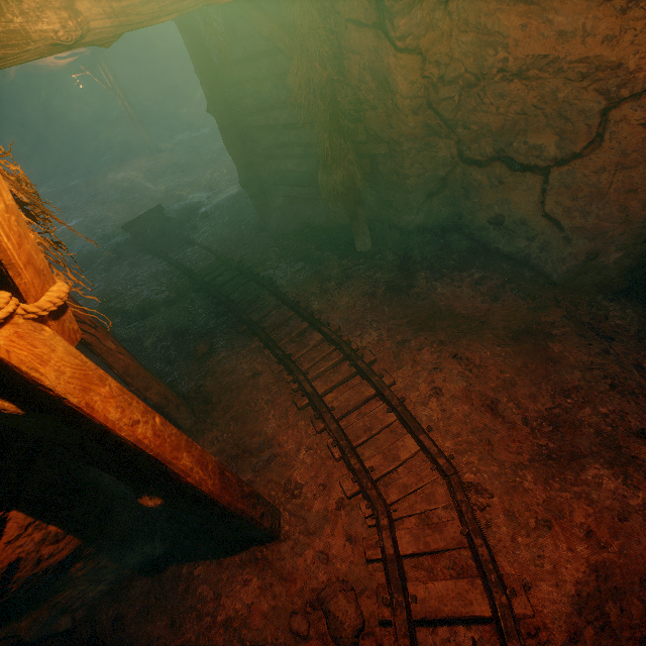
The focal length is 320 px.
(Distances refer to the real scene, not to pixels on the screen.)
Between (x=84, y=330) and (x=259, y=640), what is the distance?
308 centimetres

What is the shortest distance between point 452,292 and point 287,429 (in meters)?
3.07

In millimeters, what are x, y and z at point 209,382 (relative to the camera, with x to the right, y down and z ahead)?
(-1618, 841, 4602)

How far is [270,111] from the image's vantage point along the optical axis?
219 inches

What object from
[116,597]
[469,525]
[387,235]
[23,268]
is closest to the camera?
[23,268]

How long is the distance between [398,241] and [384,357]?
106 inches

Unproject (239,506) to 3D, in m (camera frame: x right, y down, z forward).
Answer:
(-0.63, 1.40, 2.46)

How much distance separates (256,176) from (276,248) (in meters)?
1.55

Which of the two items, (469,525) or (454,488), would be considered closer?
(469,525)

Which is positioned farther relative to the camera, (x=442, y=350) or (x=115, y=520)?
(x=442, y=350)

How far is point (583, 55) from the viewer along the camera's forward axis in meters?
3.06

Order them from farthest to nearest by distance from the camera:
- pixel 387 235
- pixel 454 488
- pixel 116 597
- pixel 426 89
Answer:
pixel 387 235, pixel 426 89, pixel 116 597, pixel 454 488

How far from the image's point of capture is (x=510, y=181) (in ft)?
14.4

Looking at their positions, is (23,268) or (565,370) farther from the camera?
(565,370)

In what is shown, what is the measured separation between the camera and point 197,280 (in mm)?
6809

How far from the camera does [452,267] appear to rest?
521 centimetres

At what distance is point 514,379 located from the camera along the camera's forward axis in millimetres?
3471

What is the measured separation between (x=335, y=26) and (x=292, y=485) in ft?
17.8

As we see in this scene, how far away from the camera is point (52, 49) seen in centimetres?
221

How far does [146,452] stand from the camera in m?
1.76

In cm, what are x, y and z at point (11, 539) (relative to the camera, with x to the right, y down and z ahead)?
(-200, 139, 207)

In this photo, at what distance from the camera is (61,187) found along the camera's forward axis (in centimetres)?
1847

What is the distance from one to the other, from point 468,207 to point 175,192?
10662mm
